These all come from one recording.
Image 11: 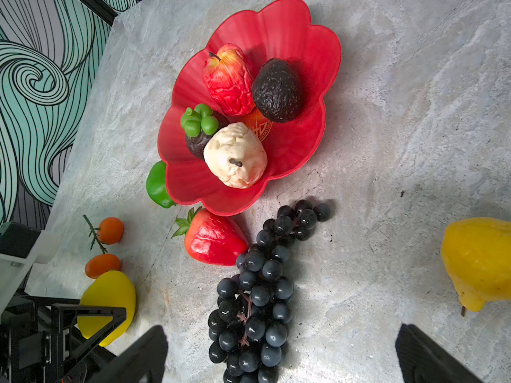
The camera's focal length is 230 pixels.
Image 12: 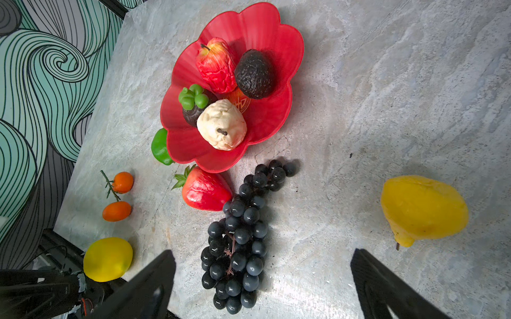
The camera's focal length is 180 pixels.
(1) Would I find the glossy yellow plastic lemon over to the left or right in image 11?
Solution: Left.
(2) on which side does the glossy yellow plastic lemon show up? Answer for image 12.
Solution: Right.
